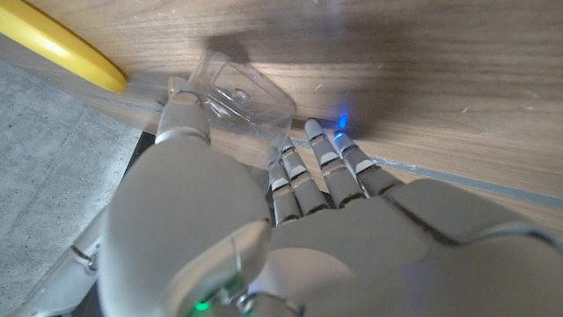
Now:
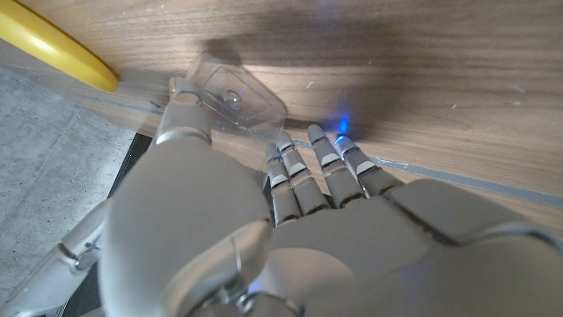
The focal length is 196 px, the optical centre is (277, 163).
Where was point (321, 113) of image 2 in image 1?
[330, 114]
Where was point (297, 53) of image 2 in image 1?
[306, 57]
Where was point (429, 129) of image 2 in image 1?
[438, 132]
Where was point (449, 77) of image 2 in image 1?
[460, 81]
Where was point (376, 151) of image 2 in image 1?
[383, 152]
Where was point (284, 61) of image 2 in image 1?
[293, 64]
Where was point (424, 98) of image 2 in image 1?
[434, 102]
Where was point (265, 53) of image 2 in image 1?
[274, 56]
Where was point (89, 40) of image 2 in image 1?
[100, 43]
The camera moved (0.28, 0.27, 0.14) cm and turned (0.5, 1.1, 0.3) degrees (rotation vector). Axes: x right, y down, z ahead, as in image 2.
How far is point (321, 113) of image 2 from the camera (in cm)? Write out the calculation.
Same point in image 1: (330, 114)
Lens distortion: small
With the camera's turn undone = (330, 114) rotated by (-0.5, -1.1, -0.3) degrees = (326, 116)
Parallax in x = 326 − 321 = 5 px, too small to triangulate
Depth by eye ≈ 15.6 cm
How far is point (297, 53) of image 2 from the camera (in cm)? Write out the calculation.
Same point in image 1: (306, 57)
Lens distortion: small, but non-square pixels can throw off triangulation
Depth by eye ≈ 11.3 cm
